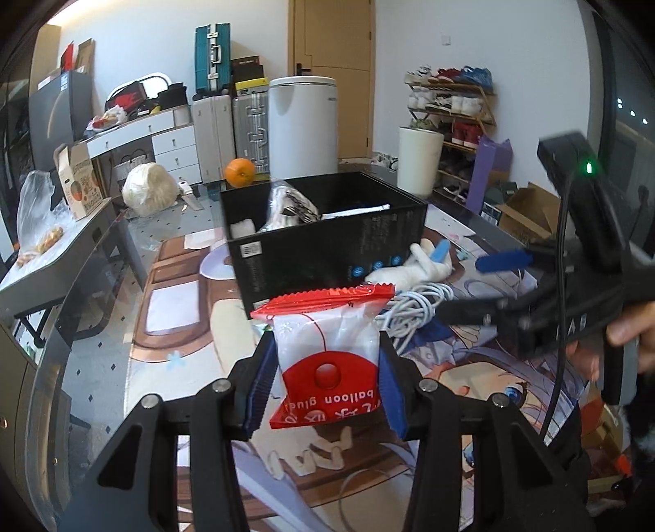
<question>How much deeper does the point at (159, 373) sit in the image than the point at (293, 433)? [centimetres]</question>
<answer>2.2 cm.</answer>
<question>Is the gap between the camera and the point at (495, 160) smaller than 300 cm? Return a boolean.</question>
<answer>True</answer>
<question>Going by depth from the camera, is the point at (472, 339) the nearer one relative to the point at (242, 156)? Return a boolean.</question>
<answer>True</answer>
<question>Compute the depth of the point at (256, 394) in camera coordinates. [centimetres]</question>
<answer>7.8 cm.</answer>
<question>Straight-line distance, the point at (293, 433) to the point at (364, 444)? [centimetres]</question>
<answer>4.2 cm.</answer>
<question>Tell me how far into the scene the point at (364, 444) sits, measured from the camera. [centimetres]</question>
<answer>12.0 cm.</answer>
